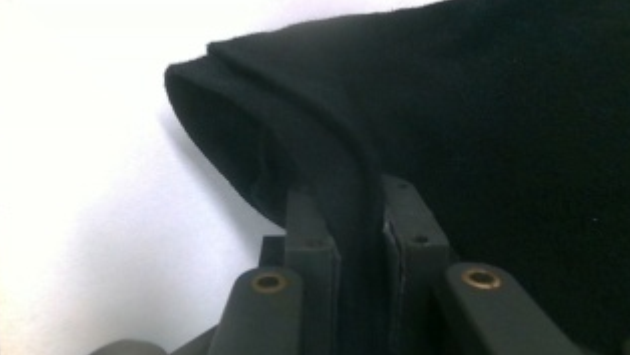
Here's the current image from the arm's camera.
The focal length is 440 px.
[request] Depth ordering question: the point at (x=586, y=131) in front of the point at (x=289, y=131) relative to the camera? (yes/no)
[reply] No.
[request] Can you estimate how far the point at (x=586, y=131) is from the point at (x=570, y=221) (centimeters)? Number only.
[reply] 3.7
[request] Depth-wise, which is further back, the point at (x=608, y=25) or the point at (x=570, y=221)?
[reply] point at (x=608, y=25)
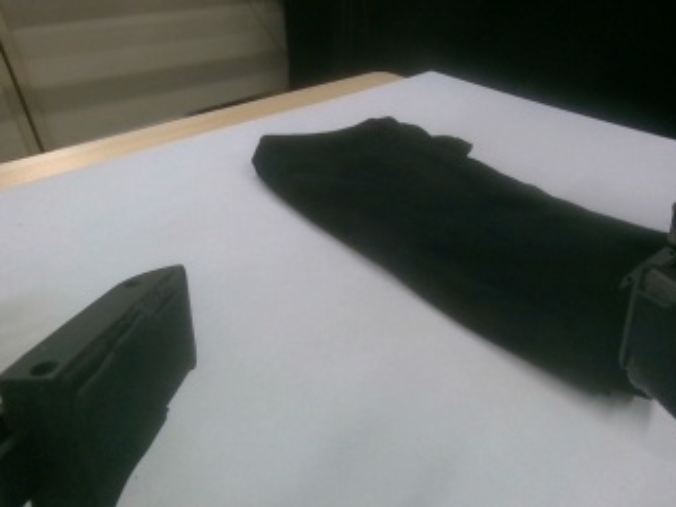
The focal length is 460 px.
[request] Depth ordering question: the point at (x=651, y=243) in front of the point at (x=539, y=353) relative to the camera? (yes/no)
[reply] No.
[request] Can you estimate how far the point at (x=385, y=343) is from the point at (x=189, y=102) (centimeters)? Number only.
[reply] 159.7
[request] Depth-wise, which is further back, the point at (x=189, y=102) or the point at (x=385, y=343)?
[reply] point at (x=189, y=102)
